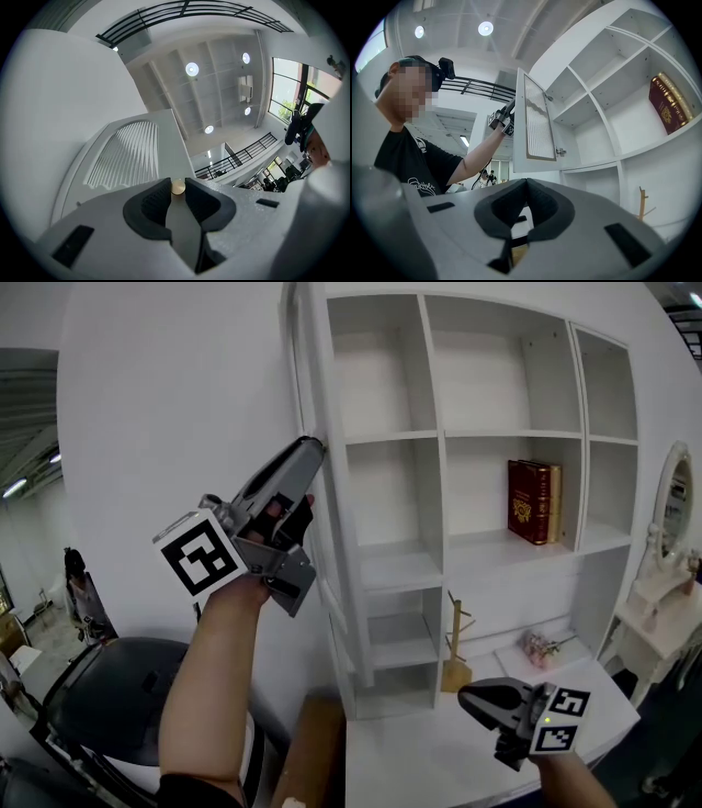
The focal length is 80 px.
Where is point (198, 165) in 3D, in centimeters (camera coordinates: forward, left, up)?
(637.7, -176.2, -224.5)

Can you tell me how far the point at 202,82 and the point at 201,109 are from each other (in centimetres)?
150.9

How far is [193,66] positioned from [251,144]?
537.9 centimetres

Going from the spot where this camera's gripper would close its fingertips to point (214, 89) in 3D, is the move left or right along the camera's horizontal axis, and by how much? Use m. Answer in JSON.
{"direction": "right", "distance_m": 2.114}

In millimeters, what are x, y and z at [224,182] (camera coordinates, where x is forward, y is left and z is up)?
(3510, -2442, -2223)

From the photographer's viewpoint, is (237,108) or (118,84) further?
(237,108)

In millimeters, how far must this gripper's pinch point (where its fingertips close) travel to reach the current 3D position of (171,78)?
4597

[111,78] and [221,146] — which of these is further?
[221,146]

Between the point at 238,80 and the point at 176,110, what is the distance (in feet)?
13.663

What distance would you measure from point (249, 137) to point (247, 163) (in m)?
2.550

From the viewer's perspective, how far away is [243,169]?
3.415m

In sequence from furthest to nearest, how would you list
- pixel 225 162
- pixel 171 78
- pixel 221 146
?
pixel 221 146, pixel 225 162, pixel 171 78

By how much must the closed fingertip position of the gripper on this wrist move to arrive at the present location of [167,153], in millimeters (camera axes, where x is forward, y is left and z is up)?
(43, 25, 24)

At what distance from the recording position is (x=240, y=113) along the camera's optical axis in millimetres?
5111

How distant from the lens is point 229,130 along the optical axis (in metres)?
5.557

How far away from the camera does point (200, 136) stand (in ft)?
19.877

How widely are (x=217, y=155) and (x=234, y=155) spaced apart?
6.005 feet

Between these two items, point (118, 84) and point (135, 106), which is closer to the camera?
point (118, 84)

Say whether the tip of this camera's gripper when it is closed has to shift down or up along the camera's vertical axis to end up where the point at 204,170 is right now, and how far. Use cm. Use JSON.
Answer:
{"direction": "down", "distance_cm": 195.9}

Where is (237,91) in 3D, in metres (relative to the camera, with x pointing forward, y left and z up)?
(4.060, -3.837, 2.946)

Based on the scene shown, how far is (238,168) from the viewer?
3.557 metres

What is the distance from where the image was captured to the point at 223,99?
443.2 centimetres

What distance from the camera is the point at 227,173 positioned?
3.724 meters

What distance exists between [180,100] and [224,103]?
290.3 centimetres

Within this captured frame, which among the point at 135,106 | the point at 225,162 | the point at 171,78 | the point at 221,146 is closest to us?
the point at 135,106

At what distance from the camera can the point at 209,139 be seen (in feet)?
19.110

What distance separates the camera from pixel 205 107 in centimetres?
468.8
